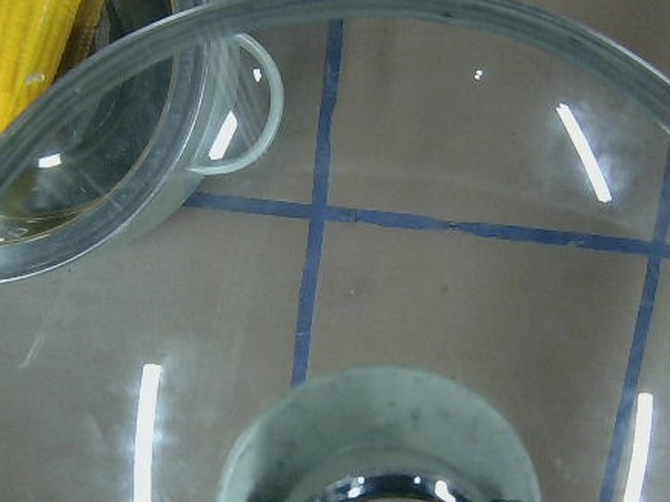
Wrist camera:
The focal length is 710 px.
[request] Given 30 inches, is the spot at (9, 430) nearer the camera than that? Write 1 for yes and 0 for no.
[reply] 1
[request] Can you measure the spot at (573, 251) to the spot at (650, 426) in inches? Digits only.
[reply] 5.7
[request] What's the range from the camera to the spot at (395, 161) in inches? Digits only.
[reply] 18.7
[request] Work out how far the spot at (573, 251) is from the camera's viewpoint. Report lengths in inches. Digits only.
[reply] 19.2
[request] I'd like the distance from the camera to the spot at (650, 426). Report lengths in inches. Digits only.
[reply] 20.1
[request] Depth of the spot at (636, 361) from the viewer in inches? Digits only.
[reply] 19.8
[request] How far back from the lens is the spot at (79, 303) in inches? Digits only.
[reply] 18.8
